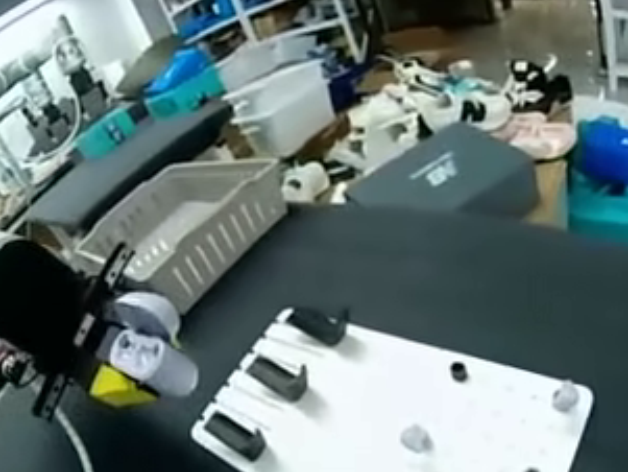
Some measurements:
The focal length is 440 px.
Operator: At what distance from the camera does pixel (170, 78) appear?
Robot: The camera is 2.252 m from pixel (170, 78).
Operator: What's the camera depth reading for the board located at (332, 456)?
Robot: 0.287 m, roughly.
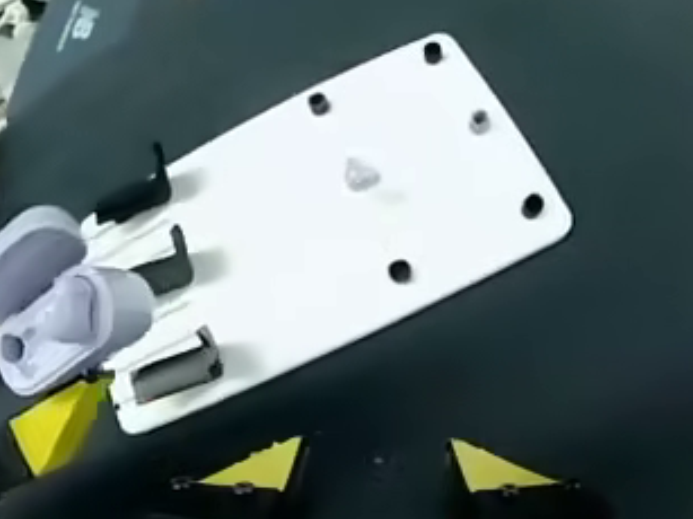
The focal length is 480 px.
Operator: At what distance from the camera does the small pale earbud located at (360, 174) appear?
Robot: The camera is 0.240 m from the small pale earbud located at (360, 174).
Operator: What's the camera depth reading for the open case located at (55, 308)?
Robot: 0.105 m, roughly.
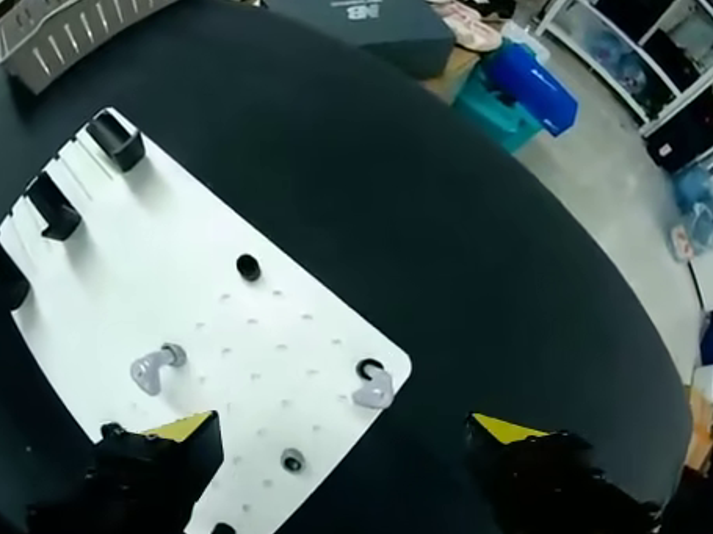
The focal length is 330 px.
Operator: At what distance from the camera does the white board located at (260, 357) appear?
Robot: The camera is 0.156 m from the white board located at (260, 357).
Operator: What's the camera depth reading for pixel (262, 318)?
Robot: 0.162 m, roughly.
